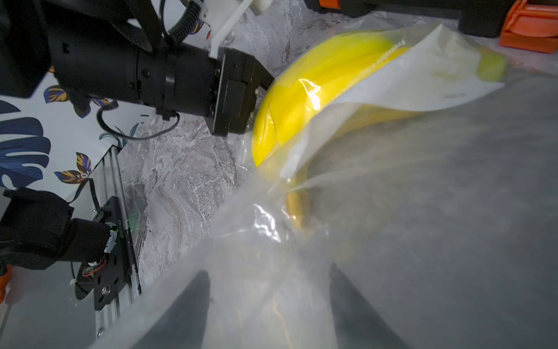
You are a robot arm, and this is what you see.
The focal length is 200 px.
Prompt: Estimate the true distance between the point at <98, 45> and the point at <65, 20>. (in cm) Format: JSON
Response: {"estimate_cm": 2.1}

Prompt: Quick one: depth of the point at <65, 20>? (in cm) Format: JSON
Response: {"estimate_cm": 13.6}

Prompt: what's the gap in depth from the point at <98, 45> to the point at <103, 303>
(in cm) Format: JSON
Response: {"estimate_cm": 15.2}

Prompt: Would you say the point at <438, 18> sits under 9 cm away from the camera? Format: JSON
Response: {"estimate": false}

Prompt: What's the distance between the point at <438, 18> and the point at <127, 86>? (in cm) Format: JSON
Response: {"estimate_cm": 33.4}

Prompt: Compute the depth of the point at <284, 32> in camera coordinates. (in cm) Format: JSON
Response: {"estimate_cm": 36.2}

Prompt: What depth does the camera see the point at <127, 86> at? (in cm) Format: JSON
Response: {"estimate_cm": 16.2}

